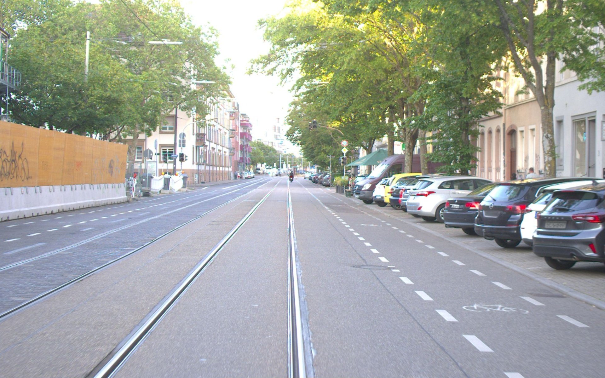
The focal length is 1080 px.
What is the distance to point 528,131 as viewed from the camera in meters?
49.6

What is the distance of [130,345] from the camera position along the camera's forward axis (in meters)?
9.67

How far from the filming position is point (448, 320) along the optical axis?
1195cm

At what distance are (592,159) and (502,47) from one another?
12.8 metres

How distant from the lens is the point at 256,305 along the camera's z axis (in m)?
12.5

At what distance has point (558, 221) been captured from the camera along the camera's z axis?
17.2 meters

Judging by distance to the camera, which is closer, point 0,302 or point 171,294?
point 0,302

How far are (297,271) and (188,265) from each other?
207 cm

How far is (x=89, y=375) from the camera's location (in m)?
8.12

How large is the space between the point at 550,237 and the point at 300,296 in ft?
18.3

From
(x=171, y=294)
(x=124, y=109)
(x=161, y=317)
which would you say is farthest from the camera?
(x=124, y=109)

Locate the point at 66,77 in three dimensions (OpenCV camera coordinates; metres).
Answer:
(-13.15, -6.04, 60.82)

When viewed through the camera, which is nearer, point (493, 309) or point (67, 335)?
point (67, 335)

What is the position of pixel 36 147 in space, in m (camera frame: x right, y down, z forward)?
(-8.70, -1.22, 35.54)

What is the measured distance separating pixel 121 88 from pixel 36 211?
95.6 ft

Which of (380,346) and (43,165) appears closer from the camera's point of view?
(380,346)

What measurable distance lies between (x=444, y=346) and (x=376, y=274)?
283 inches

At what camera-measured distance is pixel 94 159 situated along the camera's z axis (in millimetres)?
45540

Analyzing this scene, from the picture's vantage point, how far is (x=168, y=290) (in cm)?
1399

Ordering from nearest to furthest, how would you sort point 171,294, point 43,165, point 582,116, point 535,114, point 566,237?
point 171,294, point 566,237, point 43,165, point 582,116, point 535,114

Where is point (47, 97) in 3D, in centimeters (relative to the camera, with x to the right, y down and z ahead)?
(-1470, -505, 6262)

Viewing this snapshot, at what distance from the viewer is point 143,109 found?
7556cm

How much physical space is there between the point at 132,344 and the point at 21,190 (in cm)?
2535
